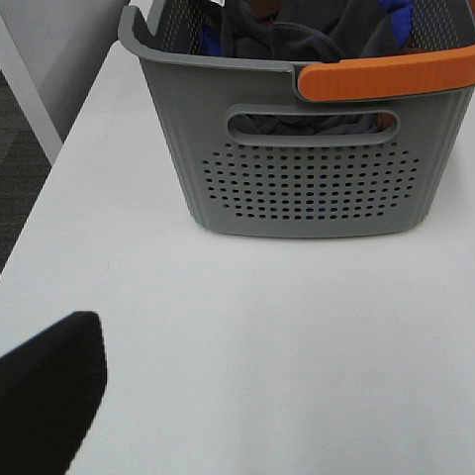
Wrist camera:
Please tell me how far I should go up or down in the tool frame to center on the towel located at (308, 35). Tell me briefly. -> Jog 6.8 cm up.
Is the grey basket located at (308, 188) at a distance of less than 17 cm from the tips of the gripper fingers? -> no
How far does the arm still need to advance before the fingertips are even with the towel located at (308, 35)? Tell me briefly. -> About 39.4 cm, forward only.
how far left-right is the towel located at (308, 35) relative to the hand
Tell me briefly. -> Best guess: 1.7 cm to the right.
